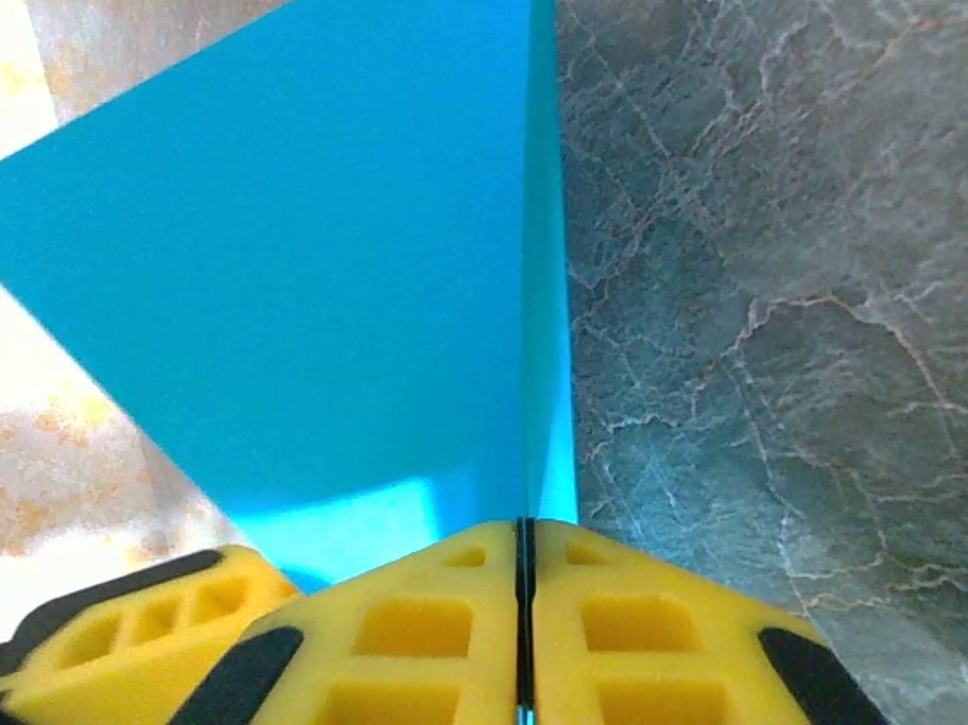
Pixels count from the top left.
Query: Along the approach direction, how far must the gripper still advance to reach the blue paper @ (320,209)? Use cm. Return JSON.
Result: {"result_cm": 1.5}
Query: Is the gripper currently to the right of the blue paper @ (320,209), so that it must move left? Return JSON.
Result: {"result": true}
